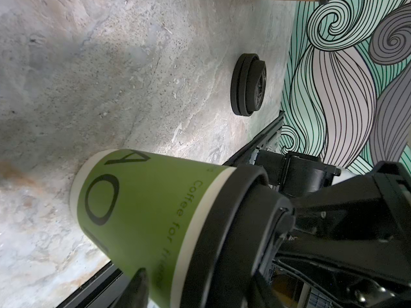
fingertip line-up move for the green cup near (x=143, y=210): 2.3 centimeters to the left and 1.8 centimeters up.
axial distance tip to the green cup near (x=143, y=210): 2.2 centimeters.
